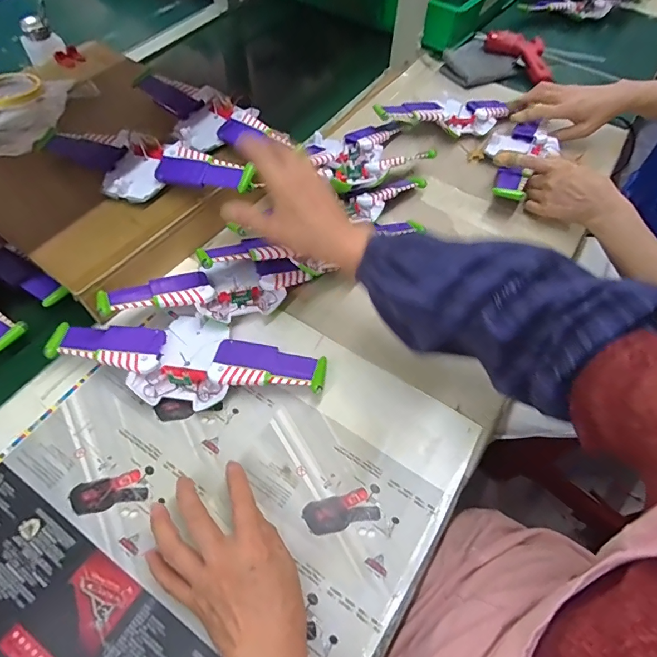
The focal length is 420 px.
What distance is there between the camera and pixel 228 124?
1.832 ft

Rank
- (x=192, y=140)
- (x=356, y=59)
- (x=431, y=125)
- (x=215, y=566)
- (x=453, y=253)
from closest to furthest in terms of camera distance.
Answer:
1. (x=215, y=566)
2. (x=453, y=253)
3. (x=192, y=140)
4. (x=431, y=125)
5. (x=356, y=59)

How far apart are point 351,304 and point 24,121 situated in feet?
1.730

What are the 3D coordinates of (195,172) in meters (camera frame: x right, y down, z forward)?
(-0.158, -0.186, 0.504)

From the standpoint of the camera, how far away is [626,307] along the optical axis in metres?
0.297

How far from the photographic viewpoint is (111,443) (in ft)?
1.397

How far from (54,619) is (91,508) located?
85 millimetres

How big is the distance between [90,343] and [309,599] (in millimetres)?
334

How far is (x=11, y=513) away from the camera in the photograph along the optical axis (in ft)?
1.272

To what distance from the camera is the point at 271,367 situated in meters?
0.445

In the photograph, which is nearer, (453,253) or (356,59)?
(453,253)

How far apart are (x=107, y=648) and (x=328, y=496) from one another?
21.2cm

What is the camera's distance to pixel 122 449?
423 mm

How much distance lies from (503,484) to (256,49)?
1249mm

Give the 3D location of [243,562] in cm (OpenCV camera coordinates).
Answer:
(-6.6, 18.2, 32.9)

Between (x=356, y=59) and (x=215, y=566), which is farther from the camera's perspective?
(x=356, y=59)

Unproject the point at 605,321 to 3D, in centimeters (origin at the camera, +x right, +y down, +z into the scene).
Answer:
(19.8, -0.5, 30.2)

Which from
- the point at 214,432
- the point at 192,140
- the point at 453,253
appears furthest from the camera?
the point at 192,140

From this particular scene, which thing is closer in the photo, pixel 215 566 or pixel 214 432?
pixel 215 566

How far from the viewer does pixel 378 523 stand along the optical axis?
0.394 metres

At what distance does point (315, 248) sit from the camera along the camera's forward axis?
1.338ft

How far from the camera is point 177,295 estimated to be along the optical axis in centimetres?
46.7

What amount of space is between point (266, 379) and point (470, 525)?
273 millimetres
